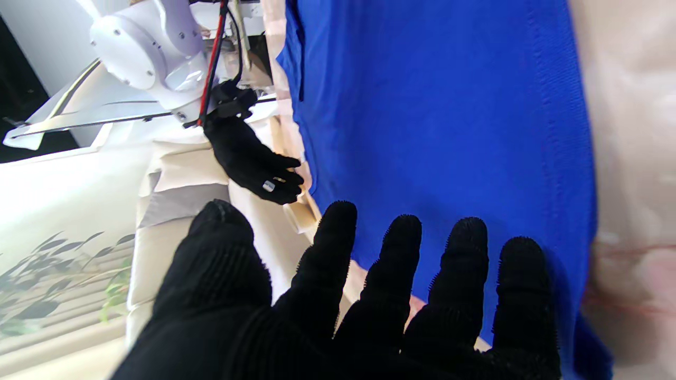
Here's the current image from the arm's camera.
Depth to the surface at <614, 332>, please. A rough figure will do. 13 centimetres
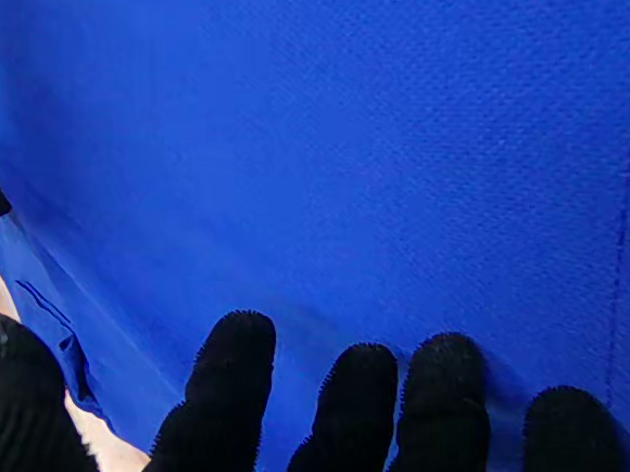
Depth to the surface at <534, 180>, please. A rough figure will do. 12 centimetres
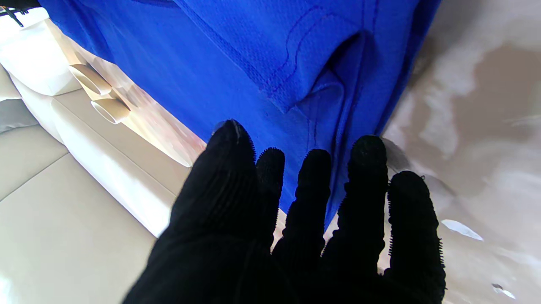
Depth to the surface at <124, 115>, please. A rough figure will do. 62 centimetres
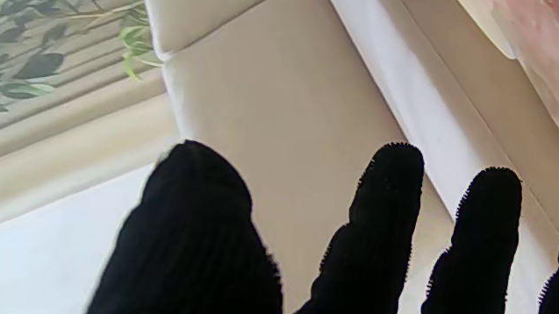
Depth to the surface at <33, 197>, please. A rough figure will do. 65 centimetres
